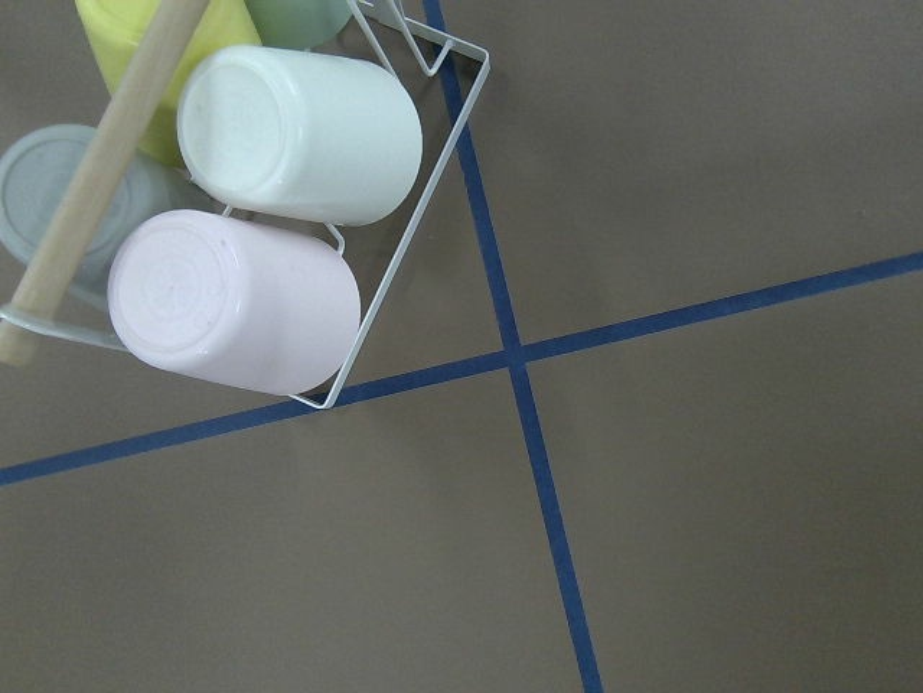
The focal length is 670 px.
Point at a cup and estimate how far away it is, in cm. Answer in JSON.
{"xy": [293, 133], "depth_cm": 24.1}
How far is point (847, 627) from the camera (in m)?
0.356
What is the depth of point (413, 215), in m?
0.390
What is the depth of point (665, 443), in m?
0.373
